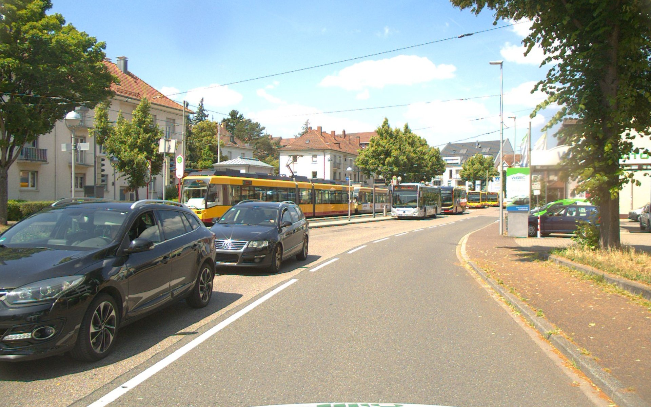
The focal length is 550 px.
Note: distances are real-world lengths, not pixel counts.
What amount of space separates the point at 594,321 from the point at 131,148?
103 feet

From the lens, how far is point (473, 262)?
1391 centimetres

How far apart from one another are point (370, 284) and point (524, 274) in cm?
349

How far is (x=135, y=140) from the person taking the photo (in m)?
34.0

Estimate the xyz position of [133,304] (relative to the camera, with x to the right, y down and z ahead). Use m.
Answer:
(-2.16, 1.09, 5.98)

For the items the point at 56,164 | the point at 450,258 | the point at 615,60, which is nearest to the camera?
the point at 615,60

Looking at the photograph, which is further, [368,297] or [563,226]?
[563,226]

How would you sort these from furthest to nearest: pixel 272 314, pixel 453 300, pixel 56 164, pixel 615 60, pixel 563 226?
pixel 56 164
pixel 563 226
pixel 615 60
pixel 453 300
pixel 272 314

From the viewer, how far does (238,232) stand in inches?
450

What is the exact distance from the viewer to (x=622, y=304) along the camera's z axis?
797cm

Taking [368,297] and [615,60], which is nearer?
[368,297]

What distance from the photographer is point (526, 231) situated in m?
25.0

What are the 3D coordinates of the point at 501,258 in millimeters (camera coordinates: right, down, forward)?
(4714, 1527, 15141)

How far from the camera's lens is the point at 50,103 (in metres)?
26.5

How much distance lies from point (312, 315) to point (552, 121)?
26.8 feet

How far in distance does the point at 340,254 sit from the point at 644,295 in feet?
28.6

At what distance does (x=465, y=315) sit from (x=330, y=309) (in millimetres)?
1880

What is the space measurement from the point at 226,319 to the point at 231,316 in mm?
234

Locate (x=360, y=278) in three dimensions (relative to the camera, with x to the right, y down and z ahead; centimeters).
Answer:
(60, 151, 1109)

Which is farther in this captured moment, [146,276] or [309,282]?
[309,282]

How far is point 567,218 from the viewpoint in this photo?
2464 centimetres

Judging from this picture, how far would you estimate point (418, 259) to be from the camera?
15.3 metres

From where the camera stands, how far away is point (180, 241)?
23.5 feet
